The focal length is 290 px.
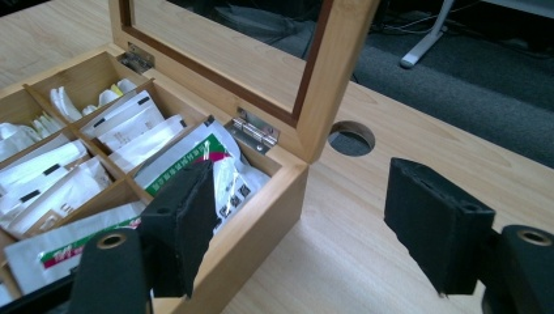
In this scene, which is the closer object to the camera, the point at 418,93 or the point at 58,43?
the point at 58,43

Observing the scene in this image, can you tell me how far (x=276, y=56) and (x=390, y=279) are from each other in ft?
0.979

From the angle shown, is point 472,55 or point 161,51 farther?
point 472,55

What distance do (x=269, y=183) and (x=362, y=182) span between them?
0.124 metres

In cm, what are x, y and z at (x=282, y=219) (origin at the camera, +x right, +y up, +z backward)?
(0.5, -4.3, -19.8)

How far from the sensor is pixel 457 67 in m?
1.501

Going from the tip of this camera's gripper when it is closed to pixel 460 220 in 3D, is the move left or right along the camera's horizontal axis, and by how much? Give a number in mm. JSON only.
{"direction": "right", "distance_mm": 33}

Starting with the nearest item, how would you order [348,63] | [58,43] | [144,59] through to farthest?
[348,63], [144,59], [58,43]

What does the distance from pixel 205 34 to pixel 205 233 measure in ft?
1.313

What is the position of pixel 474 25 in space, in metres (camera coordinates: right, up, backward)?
(1.189, 0.787, -1.688)

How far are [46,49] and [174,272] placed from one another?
471mm

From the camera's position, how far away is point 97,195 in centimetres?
16.4

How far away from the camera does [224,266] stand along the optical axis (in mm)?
154

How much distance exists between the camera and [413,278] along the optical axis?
8.26 inches

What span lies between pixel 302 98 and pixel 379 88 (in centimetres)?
134.8

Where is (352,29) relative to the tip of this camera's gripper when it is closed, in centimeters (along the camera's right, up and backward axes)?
(2.8, 6.8, -2.4)

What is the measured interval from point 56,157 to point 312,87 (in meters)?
0.176

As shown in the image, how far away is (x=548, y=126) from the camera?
1234 mm

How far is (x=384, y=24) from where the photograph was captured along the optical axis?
1.728 metres

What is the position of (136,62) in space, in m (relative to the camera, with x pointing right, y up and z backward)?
(-0.123, 0.083, -0.249)

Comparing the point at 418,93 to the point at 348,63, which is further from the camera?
the point at 418,93

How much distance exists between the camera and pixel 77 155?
0.646ft

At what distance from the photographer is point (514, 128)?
1227 millimetres

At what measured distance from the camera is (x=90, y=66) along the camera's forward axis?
0.252m

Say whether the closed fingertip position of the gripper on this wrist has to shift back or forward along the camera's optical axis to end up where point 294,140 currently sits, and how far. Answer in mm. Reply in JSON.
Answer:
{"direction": "forward", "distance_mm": 70}

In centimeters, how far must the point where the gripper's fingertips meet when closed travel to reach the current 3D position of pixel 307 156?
7.0

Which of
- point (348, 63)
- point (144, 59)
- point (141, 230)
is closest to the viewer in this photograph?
point (141, 230)
